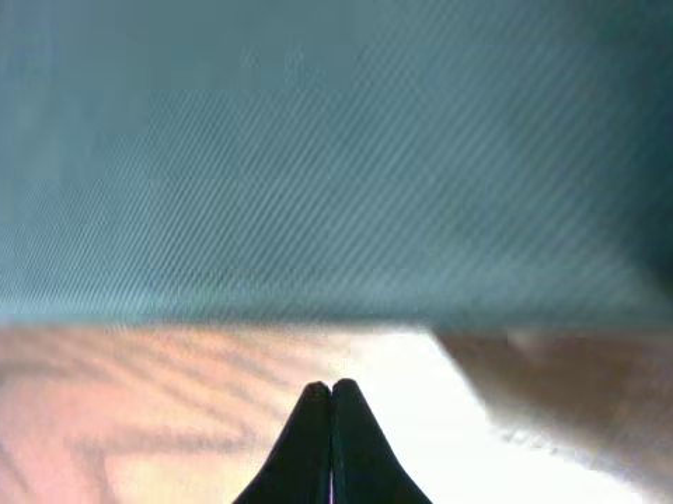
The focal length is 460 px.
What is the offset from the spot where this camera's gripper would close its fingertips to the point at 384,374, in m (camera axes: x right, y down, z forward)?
(0.017, 0.002, 0.041)

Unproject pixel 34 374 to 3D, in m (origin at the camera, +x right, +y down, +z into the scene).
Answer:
(-0.157, 0.064, 0.231)

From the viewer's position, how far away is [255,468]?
0.519ft

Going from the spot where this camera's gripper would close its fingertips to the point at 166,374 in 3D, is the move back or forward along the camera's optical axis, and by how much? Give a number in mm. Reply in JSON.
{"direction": "forward", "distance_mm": 88}

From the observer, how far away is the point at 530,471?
0.116 m

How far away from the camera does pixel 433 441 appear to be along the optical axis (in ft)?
0.421

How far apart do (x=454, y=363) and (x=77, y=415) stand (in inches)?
7.19

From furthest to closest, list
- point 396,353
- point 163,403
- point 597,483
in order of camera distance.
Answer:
point 163,403 → point 396,353 → point 597,483

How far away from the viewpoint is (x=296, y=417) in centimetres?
7.8

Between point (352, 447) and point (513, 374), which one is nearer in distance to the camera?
point (352, 447)

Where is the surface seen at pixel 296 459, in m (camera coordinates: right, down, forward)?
(-0.006, 0.030, 0.065)

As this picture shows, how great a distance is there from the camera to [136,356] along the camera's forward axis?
0.192 m

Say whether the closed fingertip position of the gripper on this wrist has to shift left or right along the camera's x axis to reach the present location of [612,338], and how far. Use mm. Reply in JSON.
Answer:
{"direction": "right", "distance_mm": 68}

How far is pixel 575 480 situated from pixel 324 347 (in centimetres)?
7.5

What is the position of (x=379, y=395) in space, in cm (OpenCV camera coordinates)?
(1.3, 4.3, 13.7)

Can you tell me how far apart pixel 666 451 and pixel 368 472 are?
0.082m

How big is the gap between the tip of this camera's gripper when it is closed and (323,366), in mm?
52

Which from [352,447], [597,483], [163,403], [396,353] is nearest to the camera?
[352,447]

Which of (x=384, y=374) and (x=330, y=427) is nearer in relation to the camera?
(x=330, y=427)

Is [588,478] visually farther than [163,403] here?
No

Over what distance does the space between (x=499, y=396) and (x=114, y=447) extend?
0.167 meters

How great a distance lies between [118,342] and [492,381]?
0.158 metres

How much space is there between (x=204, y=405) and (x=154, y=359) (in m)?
0.032

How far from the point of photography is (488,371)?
122mm

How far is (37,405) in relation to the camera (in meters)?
0.228

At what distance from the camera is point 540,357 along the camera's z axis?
116 millimetres

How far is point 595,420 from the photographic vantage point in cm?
10.9
